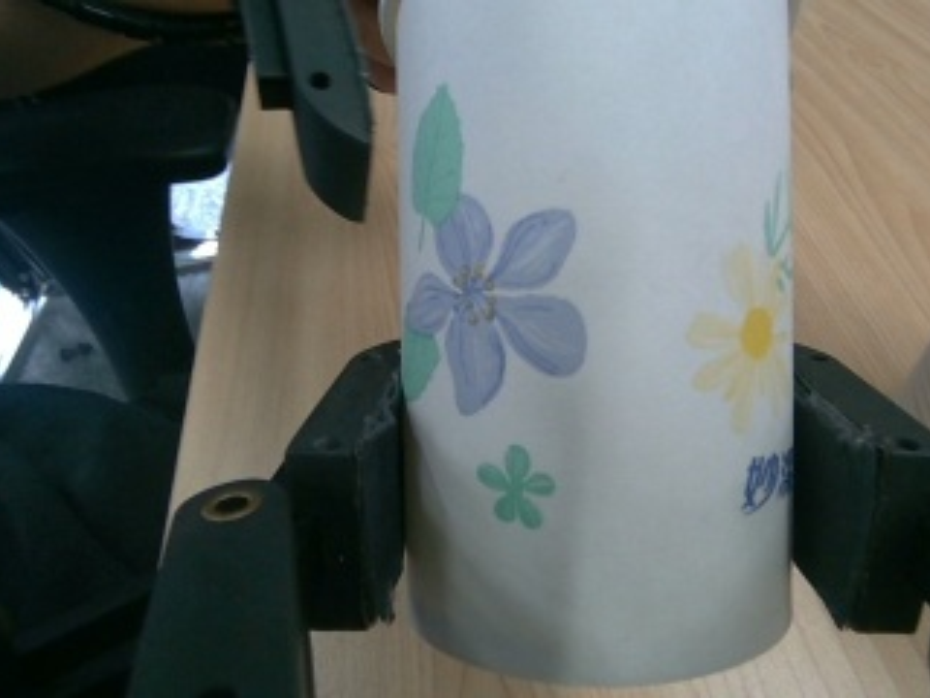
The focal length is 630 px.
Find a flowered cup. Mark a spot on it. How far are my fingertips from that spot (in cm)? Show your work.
Where the fingertips would meet: at (580, 385), depth: about 11.2 cm
Flowered cup: at (597, 219), depth: about 6.6 cm
Forward = object depth - fingertip depth = 6.6 - 11.2 = -4.6 cm
Right of the fingertips: about -0.2 cm
Down from the fingertips: about -2.0 cm
Straight-line distance = sqrt(forward^2 + right^2 + down^2) = sqrt((-4.6)^2 + (-0.2)^2 + (-2.0)^2) = 5.0 cm
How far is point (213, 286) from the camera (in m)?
0.299
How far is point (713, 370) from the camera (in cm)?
7.0
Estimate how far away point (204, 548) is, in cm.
5.7
